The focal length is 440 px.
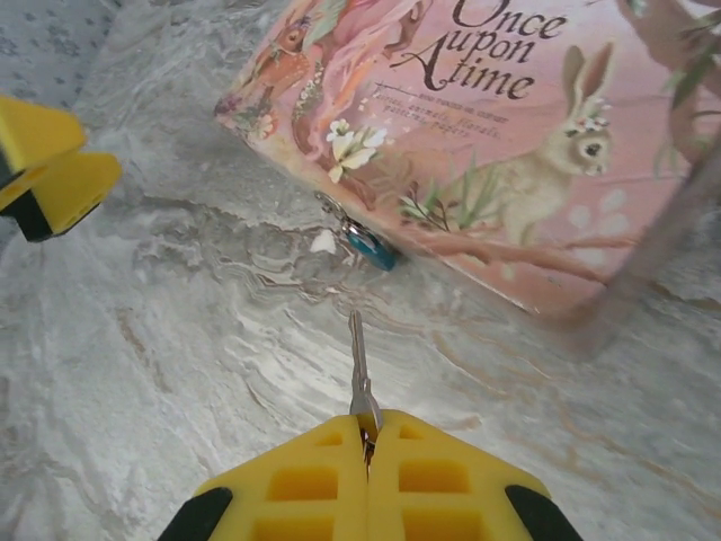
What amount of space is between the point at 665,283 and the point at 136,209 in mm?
449

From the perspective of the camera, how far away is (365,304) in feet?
0.892

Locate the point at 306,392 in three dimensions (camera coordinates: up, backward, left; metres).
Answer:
(-0.075, -0.270, 0.034)

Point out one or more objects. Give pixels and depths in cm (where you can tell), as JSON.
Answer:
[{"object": "key", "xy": [358, 365]}, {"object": "padlock", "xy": [371, 249], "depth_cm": 23.6}]

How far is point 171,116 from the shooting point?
47.8 cm

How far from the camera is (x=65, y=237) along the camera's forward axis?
19.88 inches

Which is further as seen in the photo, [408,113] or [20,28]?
[20,28]

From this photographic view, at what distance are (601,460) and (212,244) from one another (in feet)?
1.007

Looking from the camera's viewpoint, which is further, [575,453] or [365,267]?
[365,267]

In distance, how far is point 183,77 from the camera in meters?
0.497

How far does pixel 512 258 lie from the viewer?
0.147 meters

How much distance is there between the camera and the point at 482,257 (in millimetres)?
152

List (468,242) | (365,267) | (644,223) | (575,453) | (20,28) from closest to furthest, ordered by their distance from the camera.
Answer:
(644,223) → (468,242) → (575,453) → (365,267) → (20,28)

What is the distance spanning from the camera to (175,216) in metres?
0.407

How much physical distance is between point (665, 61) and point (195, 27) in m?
0.536

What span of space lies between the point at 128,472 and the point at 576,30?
0.383 metres

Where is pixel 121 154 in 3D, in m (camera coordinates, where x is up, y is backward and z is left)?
(0.135, -0.507, 0.280)

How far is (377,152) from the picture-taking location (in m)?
0.193
